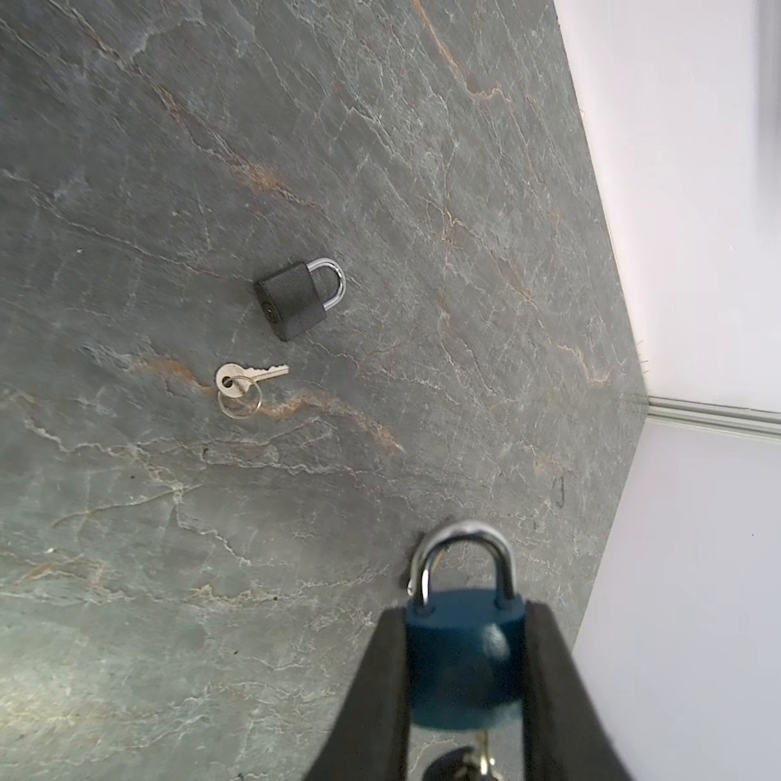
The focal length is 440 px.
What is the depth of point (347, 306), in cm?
27.5
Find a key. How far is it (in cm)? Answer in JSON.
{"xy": [236, 378], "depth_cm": 22.1}
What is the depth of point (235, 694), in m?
0.244
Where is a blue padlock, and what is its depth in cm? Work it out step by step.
Position in the image: (466, 627)
Opposite edges: (406, 625), (524, 625)
Span in pixels = 524 − 406 = 118 px
Actual span ≈ 2.2 cm
Depth = focal length × actual span / span in pixels = 440 × 2.2 / 118 = 8.2 cm
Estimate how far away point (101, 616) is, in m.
0.192
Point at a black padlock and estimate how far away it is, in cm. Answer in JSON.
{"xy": [288, 297], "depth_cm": 23.0}
